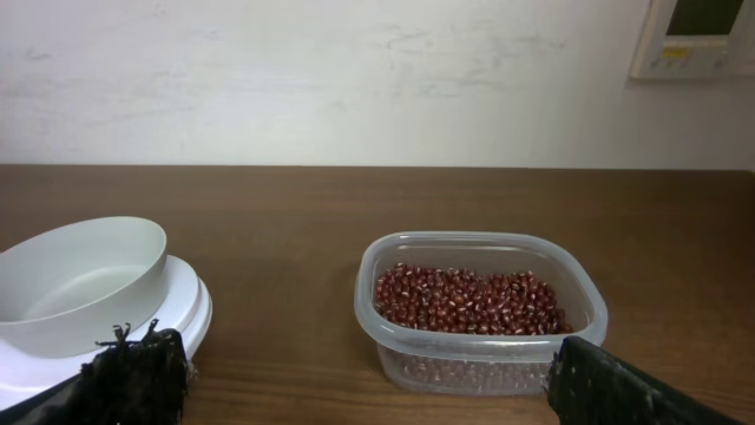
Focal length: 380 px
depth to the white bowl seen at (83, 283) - 12.2 inches
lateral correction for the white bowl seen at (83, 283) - left
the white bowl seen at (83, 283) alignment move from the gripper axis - left by 9.5 inches, down by 4.4 inches
